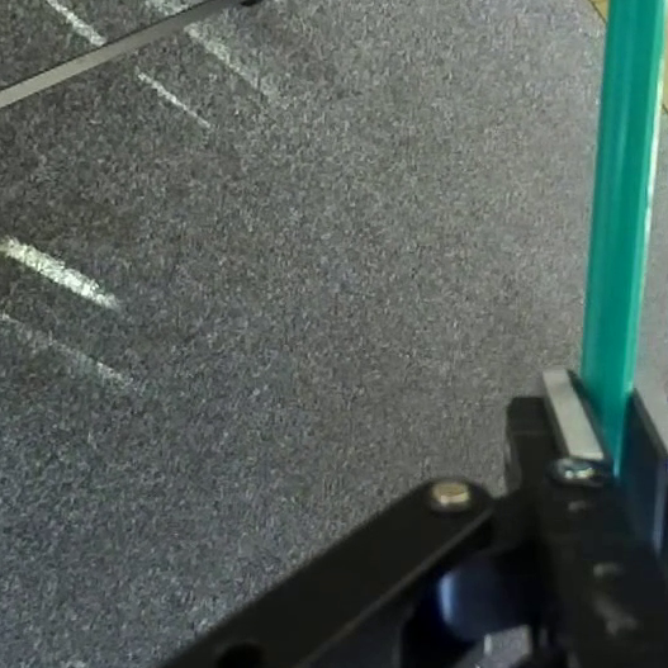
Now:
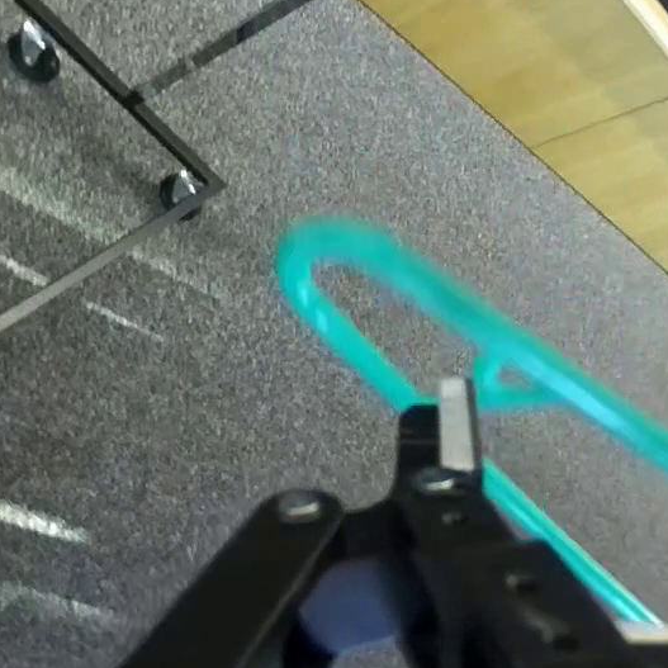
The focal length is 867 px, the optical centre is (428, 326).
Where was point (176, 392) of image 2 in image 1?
[215, 181]
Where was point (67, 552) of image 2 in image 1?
[97, 315]
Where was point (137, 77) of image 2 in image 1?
out of view
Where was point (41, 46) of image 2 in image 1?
out of view
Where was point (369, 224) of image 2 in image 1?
[423, 50]
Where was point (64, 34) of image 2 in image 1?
out of view
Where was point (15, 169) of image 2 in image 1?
out of view
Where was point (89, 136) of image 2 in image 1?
out of view
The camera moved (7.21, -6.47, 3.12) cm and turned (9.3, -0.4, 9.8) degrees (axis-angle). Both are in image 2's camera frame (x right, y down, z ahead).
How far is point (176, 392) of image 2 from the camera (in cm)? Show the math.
Same point in image 1: (215, 181)
Lens distortion: small
With the camera's turn undone = (215, 181) rotated by (-9.3, 0.4, -9.8) degrees = (214, 360)
Shift in x = 214 − 176 = 38 px
Pixels from centre = 214 − 428 = -214 px
Depth = (focal length × move right − pixels from centre × move ahead) / shift = (867 × 7.21 − (-214) × 3.12) / 38 = (6251.07 − (-667.68)) / 38 = 6918.75 / 38 = 182.1 cm
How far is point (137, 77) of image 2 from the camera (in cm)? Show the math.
Same point in image 1: out of view, so can't triangulate
Depth ≈ 188.4 cm
